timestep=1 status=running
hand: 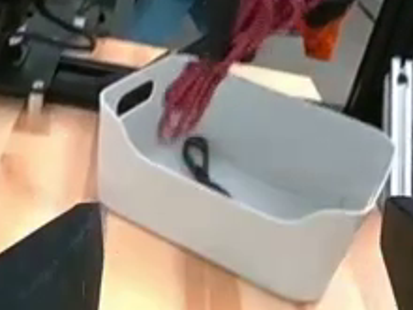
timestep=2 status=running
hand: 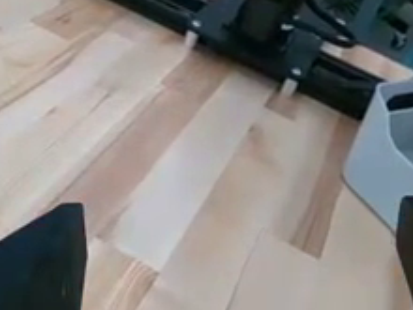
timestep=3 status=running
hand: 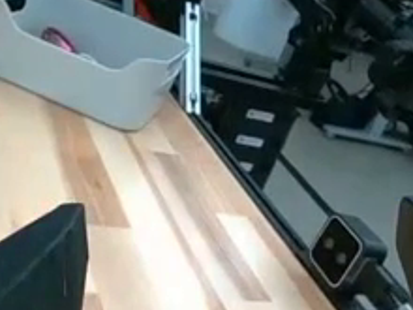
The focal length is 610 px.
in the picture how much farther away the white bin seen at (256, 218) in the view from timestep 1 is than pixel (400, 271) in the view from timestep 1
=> Looks like 279 millimeters.
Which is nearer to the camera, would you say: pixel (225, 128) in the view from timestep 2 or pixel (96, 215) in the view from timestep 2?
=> Pixel (96, 215) in the view from timestep 2 is closer to the camera.
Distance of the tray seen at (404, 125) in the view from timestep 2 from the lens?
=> Close to 523 millimeters.
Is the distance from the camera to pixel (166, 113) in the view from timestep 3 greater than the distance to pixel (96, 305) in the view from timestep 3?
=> yes
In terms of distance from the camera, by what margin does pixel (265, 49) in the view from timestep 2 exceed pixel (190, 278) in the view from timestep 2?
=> Approximately 225 millimeters.
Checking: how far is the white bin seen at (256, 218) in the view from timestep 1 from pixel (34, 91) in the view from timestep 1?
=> Close to 255 millimeters.
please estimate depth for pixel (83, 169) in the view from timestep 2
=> That's 409 millimeters.
